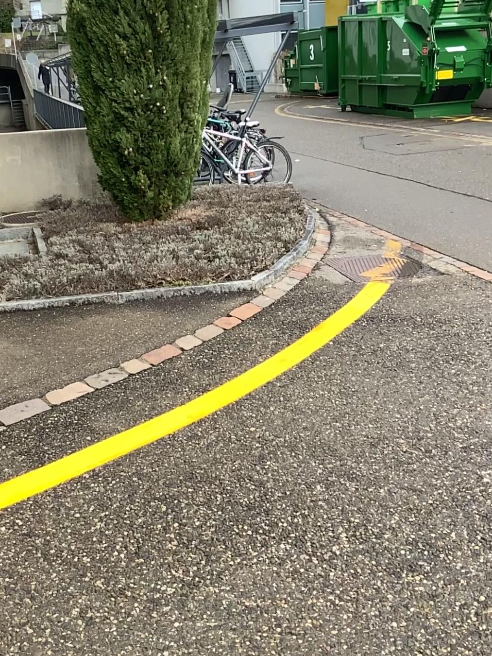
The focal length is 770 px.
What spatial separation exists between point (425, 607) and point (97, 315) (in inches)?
116

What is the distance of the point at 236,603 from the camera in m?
2.33

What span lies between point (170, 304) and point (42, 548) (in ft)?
8.13

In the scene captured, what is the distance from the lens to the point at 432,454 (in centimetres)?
316

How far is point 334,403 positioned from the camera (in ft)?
11.9

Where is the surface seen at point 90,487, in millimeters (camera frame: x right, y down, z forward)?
(-591, 602, 2972)

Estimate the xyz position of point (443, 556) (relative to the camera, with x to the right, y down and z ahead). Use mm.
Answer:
(621, 716, 2530)

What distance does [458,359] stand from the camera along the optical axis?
162 inches

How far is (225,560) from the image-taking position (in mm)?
2530

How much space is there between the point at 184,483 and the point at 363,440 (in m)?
0.79

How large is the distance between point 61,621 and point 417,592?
1.04 m

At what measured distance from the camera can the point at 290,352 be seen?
4200 mm

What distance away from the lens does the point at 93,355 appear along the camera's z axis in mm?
4185

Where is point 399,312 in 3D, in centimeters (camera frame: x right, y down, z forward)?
(94, -10, 476)

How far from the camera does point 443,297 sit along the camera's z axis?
16.4 feet

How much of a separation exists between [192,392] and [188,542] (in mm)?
1213

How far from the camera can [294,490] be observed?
115 inches
